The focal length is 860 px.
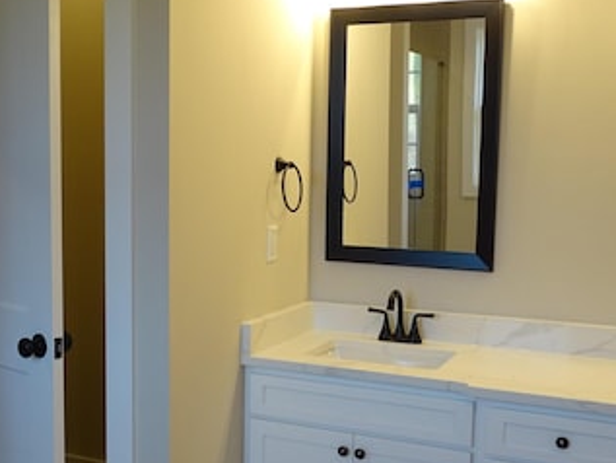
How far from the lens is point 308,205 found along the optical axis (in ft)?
10.7

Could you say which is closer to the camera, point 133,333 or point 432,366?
point 133,333

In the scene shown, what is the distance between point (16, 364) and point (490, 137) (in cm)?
171

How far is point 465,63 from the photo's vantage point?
3004 mm

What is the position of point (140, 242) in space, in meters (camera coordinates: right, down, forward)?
(-0.46, 0.03, 2.35)

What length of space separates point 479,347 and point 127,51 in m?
1.57

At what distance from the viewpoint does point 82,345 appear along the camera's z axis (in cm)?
374

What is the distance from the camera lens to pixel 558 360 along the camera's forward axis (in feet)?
9.38

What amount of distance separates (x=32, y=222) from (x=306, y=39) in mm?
1319

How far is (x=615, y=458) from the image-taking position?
2.39 m

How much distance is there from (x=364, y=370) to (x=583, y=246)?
2.86 ft

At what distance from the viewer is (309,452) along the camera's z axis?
2.75 meters

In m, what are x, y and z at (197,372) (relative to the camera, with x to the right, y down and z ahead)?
(-0.33, 0.42, 2.51)

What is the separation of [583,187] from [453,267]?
500 mm

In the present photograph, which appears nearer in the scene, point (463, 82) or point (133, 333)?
point (133, 333)

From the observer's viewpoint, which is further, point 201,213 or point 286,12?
point 286,12

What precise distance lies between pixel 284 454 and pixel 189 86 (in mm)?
1221

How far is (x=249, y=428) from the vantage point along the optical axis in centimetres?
282

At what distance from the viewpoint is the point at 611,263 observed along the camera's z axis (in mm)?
2903

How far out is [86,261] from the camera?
368cm

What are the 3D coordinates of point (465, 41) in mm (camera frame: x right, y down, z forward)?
(531, -644, 3003)
